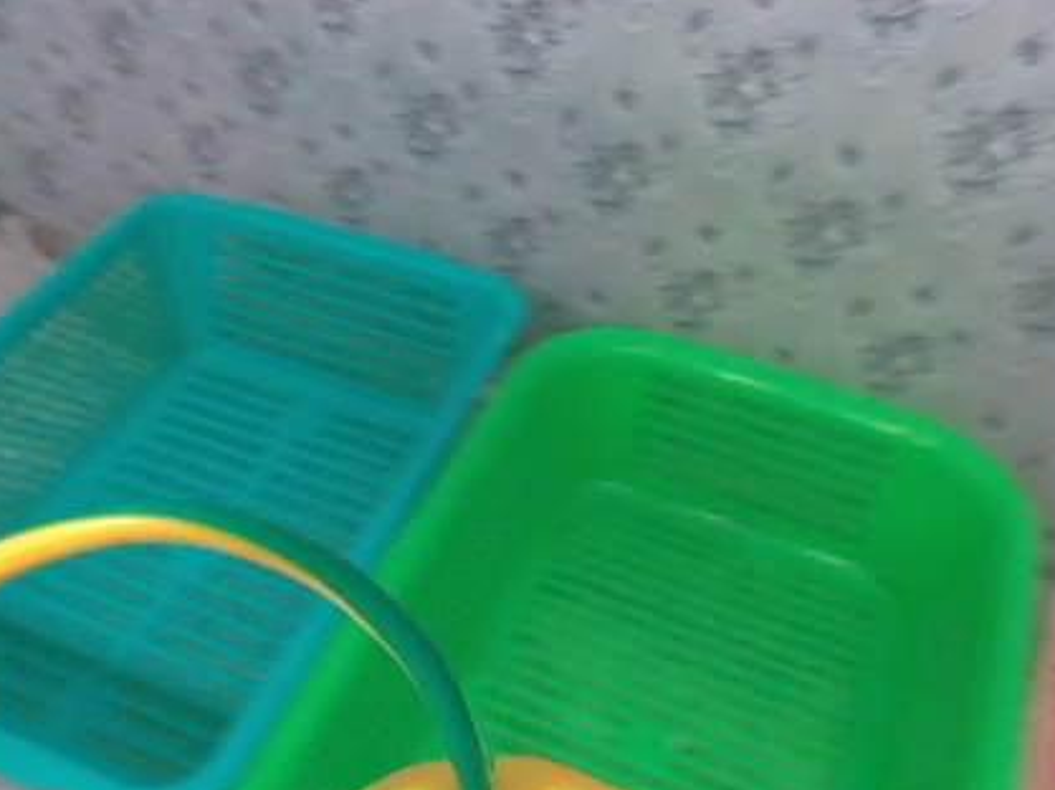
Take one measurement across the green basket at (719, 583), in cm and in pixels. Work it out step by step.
Physical size ≈ 26.9 cm
Edges: (469, 437), (1015, 767)
Size in pixels = √((1015 − 469)² + (767 − 437)²) = 638 px
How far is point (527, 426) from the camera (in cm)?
52.4
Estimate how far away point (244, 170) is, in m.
0.672
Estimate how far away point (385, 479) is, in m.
0.597
